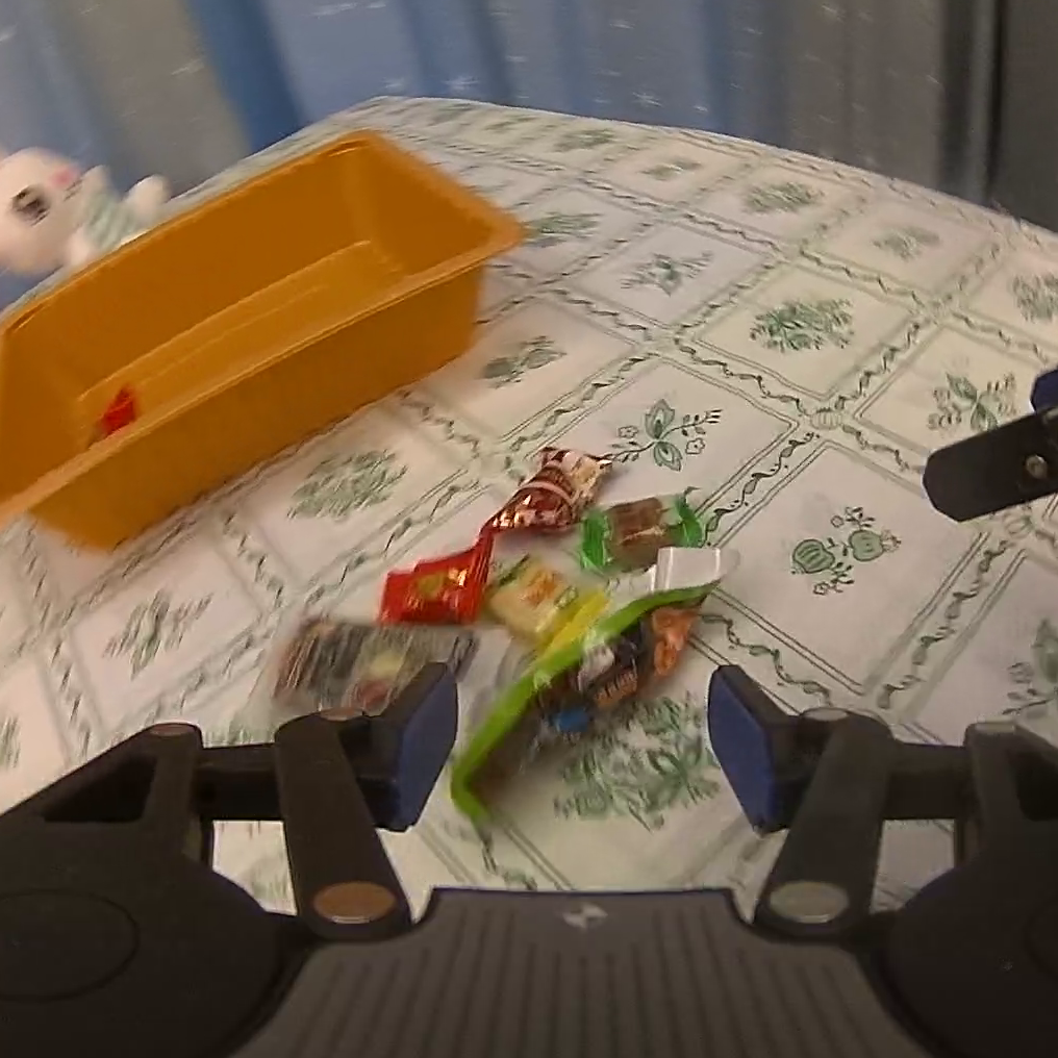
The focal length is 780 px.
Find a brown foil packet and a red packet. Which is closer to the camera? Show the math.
Brown foil packet: pixel (558, 490), depth ~ 27.7 cm
Red packet: pixel (437, 585), depth ~ 24.7 cm
Comparison: 24.7 < 27.7
Closer to the camera: red packet
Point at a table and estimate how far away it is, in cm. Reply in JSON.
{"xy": [865, 299], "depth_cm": 35.0}
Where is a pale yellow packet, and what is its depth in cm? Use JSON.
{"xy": [533, 598], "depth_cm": 24.9}
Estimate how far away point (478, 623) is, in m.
0.252
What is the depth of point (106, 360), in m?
0.409
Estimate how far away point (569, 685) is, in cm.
20.5
